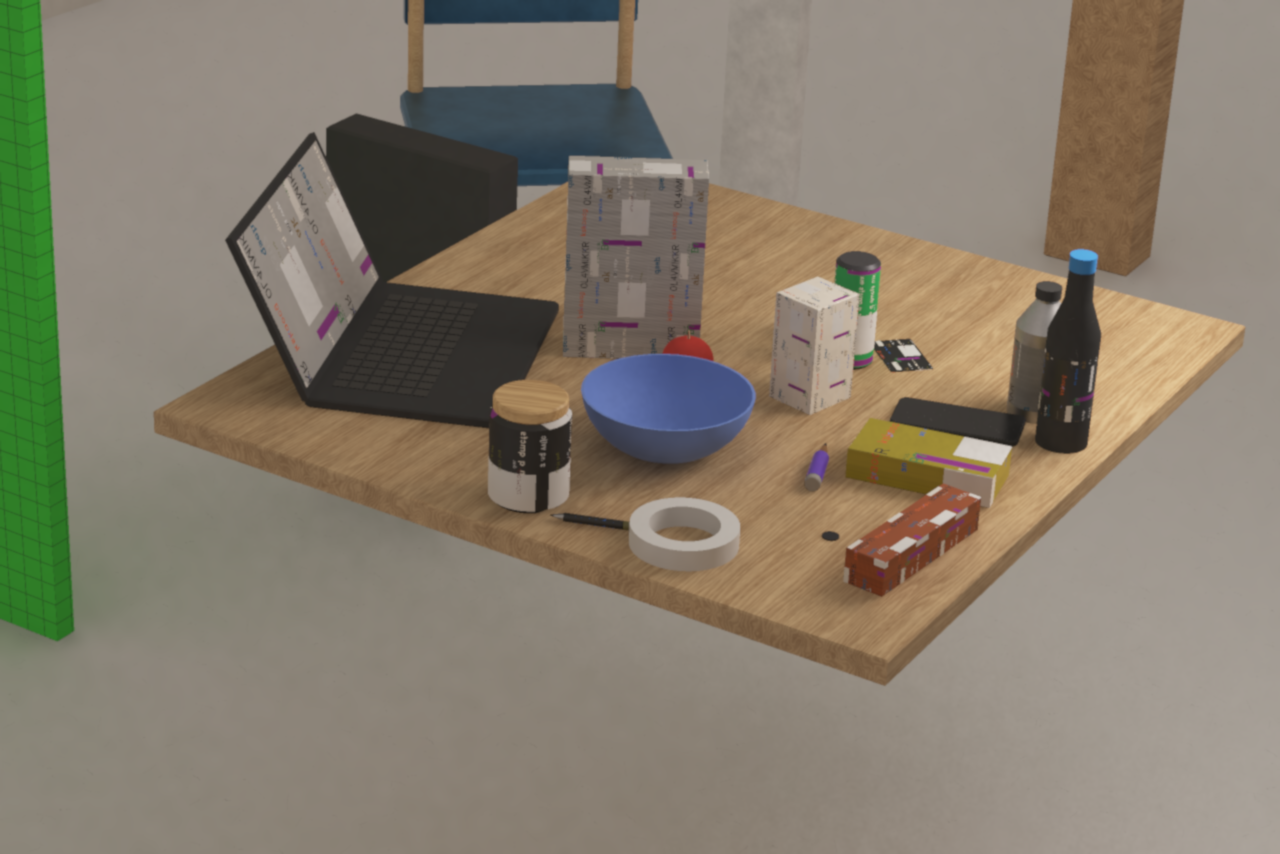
- How far does the bottle seen at (1070, 363) lie from the point of view of this shot?
- 3.20 metres
- At what distance from the camera does the spot at pixel (1011, 733) appear?
- 4.22 metres
- Let me know the depth of the box seen at (927, 460).
- 3.14 metres
- Less than 1 metre from the camera: is that where the marker seen at (817, 469) is?
- no
- Check whether the distance from the camera to the spot at pixel (1215, 284) exceeds 12 metres.
- no
